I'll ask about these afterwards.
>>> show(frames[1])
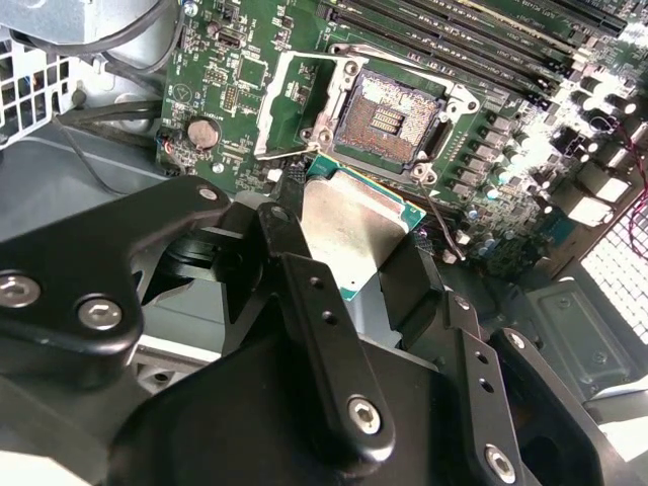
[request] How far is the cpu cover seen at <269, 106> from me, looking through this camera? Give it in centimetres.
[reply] 26.3 cm.
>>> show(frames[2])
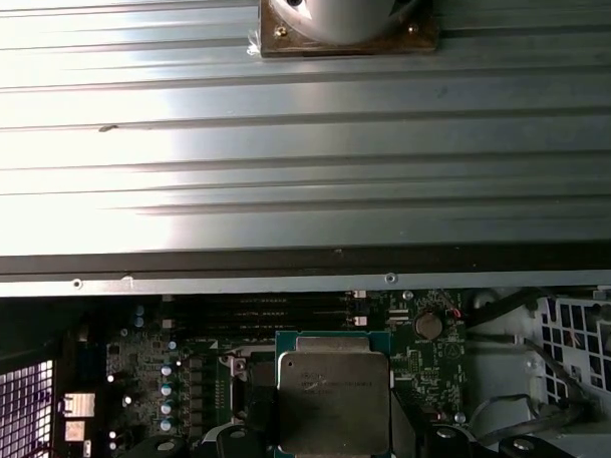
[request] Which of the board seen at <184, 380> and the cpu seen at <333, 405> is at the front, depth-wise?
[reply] The cpu.
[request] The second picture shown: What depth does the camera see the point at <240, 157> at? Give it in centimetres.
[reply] 35.1 cm.
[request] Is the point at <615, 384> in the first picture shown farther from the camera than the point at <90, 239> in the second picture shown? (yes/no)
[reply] No.
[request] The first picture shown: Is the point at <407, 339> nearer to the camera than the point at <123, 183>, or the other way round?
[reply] The point at <407, 339>.
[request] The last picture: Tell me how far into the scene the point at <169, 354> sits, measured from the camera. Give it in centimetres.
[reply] 31.4 cm.
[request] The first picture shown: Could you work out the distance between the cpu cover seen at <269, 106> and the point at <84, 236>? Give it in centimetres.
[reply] 20.7 cm.
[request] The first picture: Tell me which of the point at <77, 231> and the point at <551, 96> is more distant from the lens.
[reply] The point at <551, 96>.
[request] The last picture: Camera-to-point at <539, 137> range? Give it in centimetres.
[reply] 34.3 cm.
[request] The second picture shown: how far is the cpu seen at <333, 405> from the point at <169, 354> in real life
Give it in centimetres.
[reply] 21.1 cm.
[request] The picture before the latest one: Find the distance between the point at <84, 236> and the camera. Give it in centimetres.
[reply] 7.6 cm.
